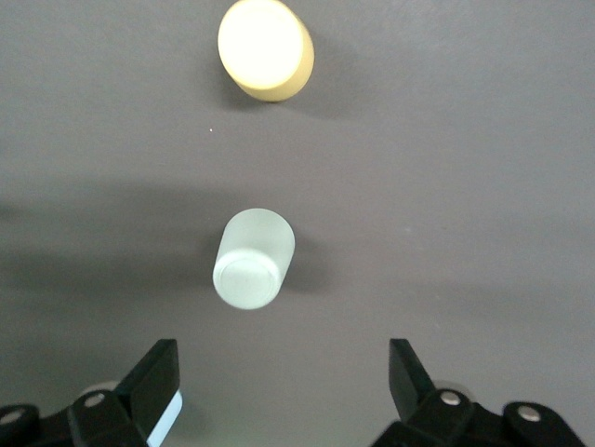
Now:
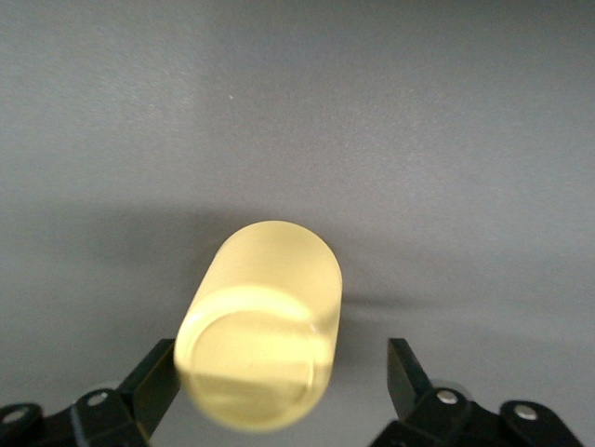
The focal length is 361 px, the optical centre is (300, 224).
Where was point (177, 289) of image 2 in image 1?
[212, 59]
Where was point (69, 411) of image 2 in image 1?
on the gripper
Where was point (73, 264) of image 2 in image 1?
[143, 43]
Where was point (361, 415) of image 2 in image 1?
[333, 146]
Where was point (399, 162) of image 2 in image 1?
out of view
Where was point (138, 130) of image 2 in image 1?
out of view
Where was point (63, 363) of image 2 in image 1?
[140, 117]
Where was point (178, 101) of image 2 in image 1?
out of view
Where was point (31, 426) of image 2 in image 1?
on the gripper
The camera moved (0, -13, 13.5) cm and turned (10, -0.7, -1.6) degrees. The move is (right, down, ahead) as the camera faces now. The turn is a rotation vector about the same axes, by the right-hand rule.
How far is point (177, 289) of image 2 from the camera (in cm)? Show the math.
Match in image 1: (212, 59)
Lens distortion: small
Without the rotation = (212, 59) rotated by (-10, 0.7, 1.6) degrees = (225, 128)
Parallax in y = 128 - 289 = -161 px
Pixels from centre = 128 - 224 = -96 px
Depth = (focal length * move down - pixels from centre * move ahead) / parallax = (361 * (-13) - (-96) * 13.5) / (-161) = (-4693 - (-1296)) / (-161) = -3397 / (-161) = 21.1 cm
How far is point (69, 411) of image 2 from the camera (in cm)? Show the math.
Match in image 1: it moves with the camera, so can't triangulate
Estimated depth ~ 10.5 cm
